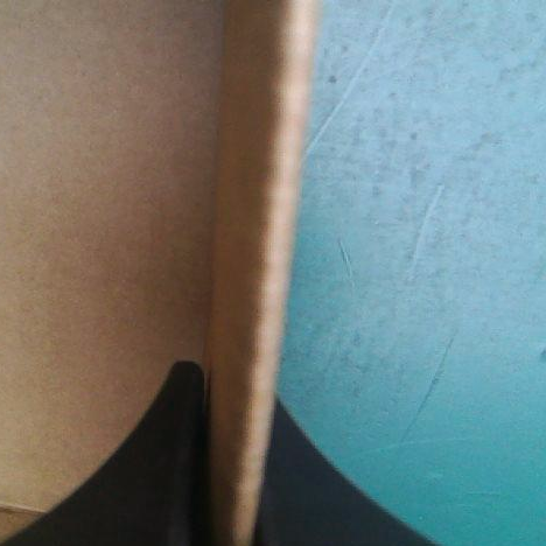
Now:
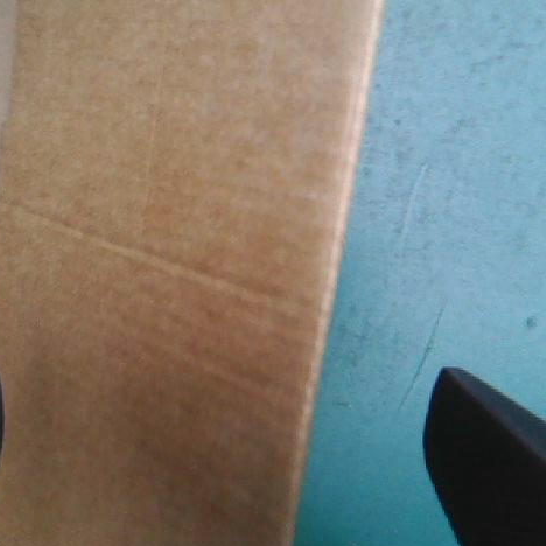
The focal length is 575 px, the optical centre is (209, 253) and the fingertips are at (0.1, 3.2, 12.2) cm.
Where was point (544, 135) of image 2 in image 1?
out of view
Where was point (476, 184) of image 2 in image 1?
[497, 207]
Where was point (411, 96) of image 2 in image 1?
[430, 107]
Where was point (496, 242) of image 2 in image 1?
[514, 269]
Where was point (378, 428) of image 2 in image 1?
[381, 459]
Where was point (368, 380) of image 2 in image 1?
[369, 412]
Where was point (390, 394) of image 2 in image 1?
[392, 426]
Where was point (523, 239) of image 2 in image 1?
[544, 267]
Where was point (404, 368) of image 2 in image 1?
[409, 399]
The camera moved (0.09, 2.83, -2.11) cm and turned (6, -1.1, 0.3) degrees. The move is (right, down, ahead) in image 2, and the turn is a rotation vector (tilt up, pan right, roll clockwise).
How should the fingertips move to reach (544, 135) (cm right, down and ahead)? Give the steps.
Same point in image 1: out of view, so can't triangulate
Depth by eye ≈ 20.4 cm
Right of the camera ≈ 11.7 cm
Down from the camera ≈ -4.1 cm
From the fingertips = (right, down, depth) − fingertips = (11.7, -4.1, 20.4) − (0.1, 3.2, 12.2) = (11.6, -7.3, 8.2) cm
If I closed now, would that point be between the fingertips? no
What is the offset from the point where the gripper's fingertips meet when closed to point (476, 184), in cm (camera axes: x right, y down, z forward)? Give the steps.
Same point in image 1: (497, 207)
Lens distortion: small
Without the rotation = (497, 207) rotated by (-6, 1.1, -0.3) degrees = (510, 266)
Parallax in y = 266 − 184 = 82 px
Pixels from centre = 266 − 253 = 13 px
Depth = (focal length × move down − pixels from centre × move ahead) / parallax = (575 × 2.83 − 13 × (-2.11)) / 82 = (1627.25 − (-27.43)) / 82 = 1654.68 / 82 = 20.2 cm
Right of the camera = (x − centre x) × depth / focal length = (476 − 209) × 20.2 / 575 = 9.4 cm
Down from the camera = (y − centre y) × depth / focal length = (184 − 253) × 20.2 / 575 = -2.4 cm
From the fingertips = (right, down, depth) − fingertips = (9.4, -2.4, 20.2) − (0.1, 3.2, 12.2) = (9.3, -5.6, 8.0) cm
If I closed now, would that point be between the fingertips? no
